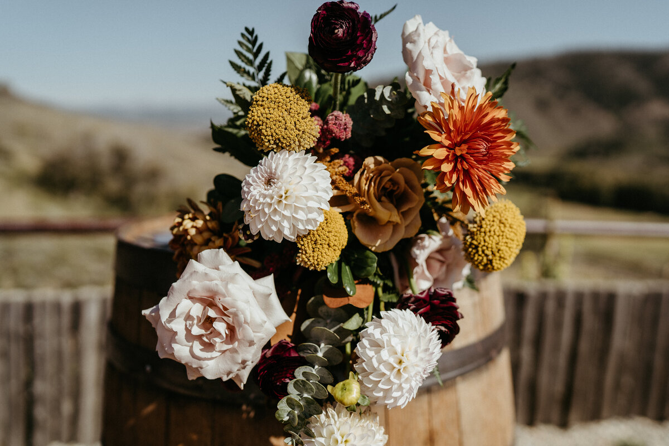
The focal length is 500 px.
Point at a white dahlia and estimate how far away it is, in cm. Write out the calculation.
Position in the image: (396, 357)
Edges: (377, 403), (413, 314)
Span in pixels = √((413 − 377)² + (403 − 314)²) = 96 px
Physical span ≈ 9.6 cm
Depth = focal length × physical span / span in pixels = 500 × 9.6 / 96 = 50.0 cm
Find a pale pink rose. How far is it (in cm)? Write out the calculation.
Position in the image: (217, 318)
Edges: (160, 356), (273, 277)
Span in pixels = √((273 − 160)² + (356 − 277)²) = 138 px
Physical span ≈ 13.3 cm
Depth = focal length × physical span / span in pixels = 500 × 13.3 / 138 = 48.2 cm
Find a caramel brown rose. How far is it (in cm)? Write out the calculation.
Position in the image: (384, 202)
Edges: (369, 248), (399, 158)
Span in pixels = √((399 − 369)² + (248 − 158)²) = 95 px
Physical span ≈ 10.7 cm
Depth = focal length × physical span / span in pixels = 500 × 10.7 / 95 = 56.3 cm
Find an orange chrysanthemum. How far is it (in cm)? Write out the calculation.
Position in the image: (469, 148)
Edges: (459, 93), (478, 211)
Span in pixels = √((478 − 459)² + (211 − 93)²) = 120 px
Physical span ≈ 12.3 cm
Depth = focal length × physical span / span in pixels = 500 × 12.3 / 120 = 51.2 cm
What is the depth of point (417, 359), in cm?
48.6
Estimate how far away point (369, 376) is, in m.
0.499
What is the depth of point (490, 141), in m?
0.517
